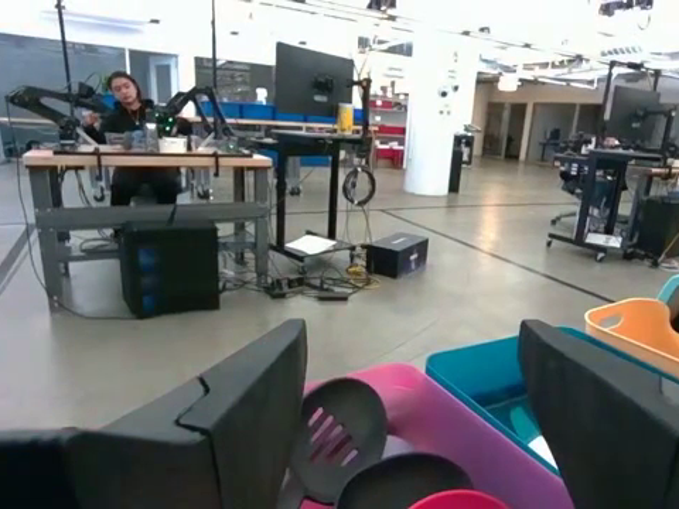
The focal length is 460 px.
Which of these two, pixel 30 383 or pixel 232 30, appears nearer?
pixel 30 383

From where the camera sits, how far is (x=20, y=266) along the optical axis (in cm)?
268.9

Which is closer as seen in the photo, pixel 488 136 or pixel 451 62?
pixel 451 62

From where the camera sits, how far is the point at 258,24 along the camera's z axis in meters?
3.612

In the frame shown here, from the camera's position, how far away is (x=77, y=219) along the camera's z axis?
197.1 cm

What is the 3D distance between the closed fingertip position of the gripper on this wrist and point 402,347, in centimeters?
159.3

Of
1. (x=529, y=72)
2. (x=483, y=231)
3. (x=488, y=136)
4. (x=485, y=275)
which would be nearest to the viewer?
(x=485, y=275)

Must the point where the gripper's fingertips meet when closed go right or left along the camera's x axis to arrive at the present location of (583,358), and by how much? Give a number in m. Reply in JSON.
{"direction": "right", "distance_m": 0.026}

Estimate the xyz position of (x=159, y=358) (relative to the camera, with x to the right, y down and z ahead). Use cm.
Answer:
(-64.8, 37.7, 169.9)

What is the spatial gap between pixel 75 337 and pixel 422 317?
4.528ft

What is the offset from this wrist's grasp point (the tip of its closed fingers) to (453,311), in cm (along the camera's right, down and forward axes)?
(46.3, 22.1, 179.1)

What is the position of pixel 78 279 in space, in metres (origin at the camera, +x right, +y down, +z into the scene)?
(-1.344, 0.129, 2.461)

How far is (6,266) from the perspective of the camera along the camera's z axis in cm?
260.4

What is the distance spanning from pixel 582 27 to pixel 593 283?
10.013 feet

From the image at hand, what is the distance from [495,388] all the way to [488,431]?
0.090 metres

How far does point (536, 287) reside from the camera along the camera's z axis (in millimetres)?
2104

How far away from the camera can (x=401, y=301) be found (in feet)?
6.583

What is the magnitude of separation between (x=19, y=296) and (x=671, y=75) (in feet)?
16.621

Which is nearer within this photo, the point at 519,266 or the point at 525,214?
the point at 519,266

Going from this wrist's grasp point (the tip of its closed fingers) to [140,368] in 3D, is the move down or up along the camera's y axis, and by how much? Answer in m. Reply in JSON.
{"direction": "down", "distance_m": 0.376}

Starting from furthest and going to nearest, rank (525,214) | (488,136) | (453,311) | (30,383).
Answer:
(488,136)
(525,214)
(453,311)
(30,383)

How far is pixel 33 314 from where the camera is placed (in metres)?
2.092

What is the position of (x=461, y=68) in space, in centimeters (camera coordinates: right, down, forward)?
(109.2, -165.2, 400.4)

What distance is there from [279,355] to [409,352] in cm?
158.1

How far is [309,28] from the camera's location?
3.666m

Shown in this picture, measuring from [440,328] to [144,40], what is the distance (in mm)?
3163

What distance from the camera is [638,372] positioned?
0.240 ft
